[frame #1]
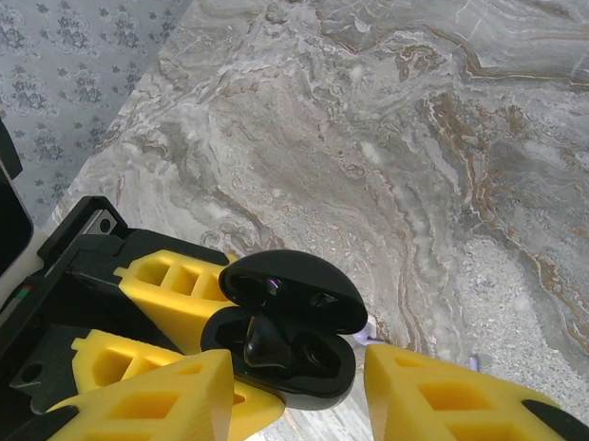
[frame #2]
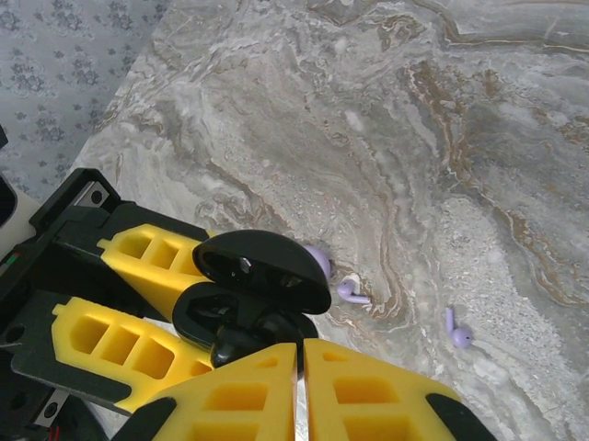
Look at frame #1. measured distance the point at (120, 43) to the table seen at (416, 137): 53 centimetres
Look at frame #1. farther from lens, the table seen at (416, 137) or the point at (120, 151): the point at (120, 151)
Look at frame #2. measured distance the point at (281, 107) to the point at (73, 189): 33 centimetres
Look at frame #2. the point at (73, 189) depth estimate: 16 centimetres
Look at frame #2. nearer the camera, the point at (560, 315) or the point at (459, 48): the point at (560, 315)
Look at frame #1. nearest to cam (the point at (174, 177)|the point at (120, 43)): the point at (174, 177)
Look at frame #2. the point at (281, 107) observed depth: 45 centimetres
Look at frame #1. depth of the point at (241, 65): 53 centimetres
